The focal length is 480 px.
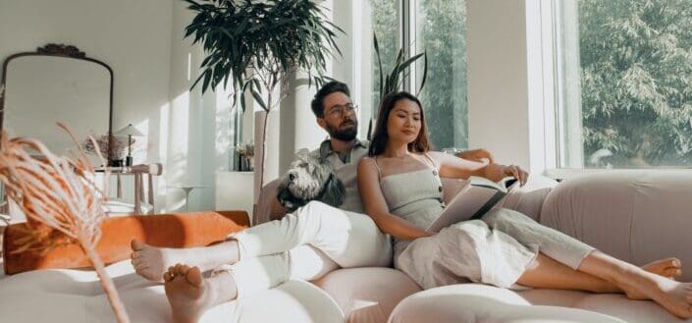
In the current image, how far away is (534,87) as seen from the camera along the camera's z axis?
2586 millimetres

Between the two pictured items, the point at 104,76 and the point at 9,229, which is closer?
the point at 9,229

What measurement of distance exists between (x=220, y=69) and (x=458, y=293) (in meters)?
2.33

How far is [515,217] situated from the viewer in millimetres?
1632

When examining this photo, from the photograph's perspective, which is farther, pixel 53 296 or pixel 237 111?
pixel 237 111

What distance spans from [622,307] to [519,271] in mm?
281

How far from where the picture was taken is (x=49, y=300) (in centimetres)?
121

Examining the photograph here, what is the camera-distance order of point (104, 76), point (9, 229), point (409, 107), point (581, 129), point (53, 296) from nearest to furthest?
point (53, 296) → point (9, 229) → point (409, 107) → point (581, 129) → point (104, 76)

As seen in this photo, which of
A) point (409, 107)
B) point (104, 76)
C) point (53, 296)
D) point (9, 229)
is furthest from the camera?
point (104, 76)

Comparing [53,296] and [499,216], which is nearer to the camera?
[53,296]

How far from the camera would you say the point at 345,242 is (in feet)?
5.54

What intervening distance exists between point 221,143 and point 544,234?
5.22 meters

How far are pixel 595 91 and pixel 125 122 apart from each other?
17.7 ft

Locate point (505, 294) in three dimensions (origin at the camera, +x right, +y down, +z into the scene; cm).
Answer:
(44, 37, 133)

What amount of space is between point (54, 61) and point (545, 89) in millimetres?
5524

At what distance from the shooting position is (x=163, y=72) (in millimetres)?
6254

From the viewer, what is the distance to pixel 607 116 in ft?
8.15

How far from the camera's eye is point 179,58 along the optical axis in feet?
20.4

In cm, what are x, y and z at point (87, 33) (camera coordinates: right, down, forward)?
(-318, -157, 588)

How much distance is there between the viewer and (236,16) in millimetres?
3000

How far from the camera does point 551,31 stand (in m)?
2.70

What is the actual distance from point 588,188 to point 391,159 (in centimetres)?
80

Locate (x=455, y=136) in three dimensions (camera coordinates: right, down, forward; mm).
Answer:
(779, -174, 3379)
